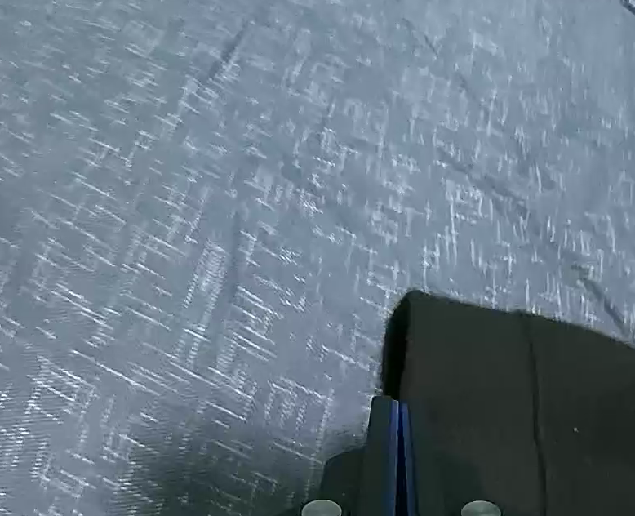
Check whether the spot at pixel column 188, row 102 lies at a greater depth than the spot at pixel column 467, row 494. yes
Tell me the distance from the viewpoint to the spot at pixel column 410, row 45. Report lengths in millimeters. 304 millimeters
I'd like the distance from the camera to the spot at pixel column 301, row 366. Report lengths in millimeters. 191 millimeters
please estimate depth for the spot at pixel column 456, row 99
Report lengths in millimeters. 284 millimeters
Give me the range from the camera to the spot at pixel column 172, row 330. Report lengths in millimeters. 188 millimeters
How far away from the viewer does the spot at pixel column 165, row 415 sit? Report lengths in millimeters. 173 millimeters
I'd like to know the distance between the spot at pixel column 467, row 494 and the spot at pixel column 165, row 415. Report lengths in millimeters. 124 millimeters
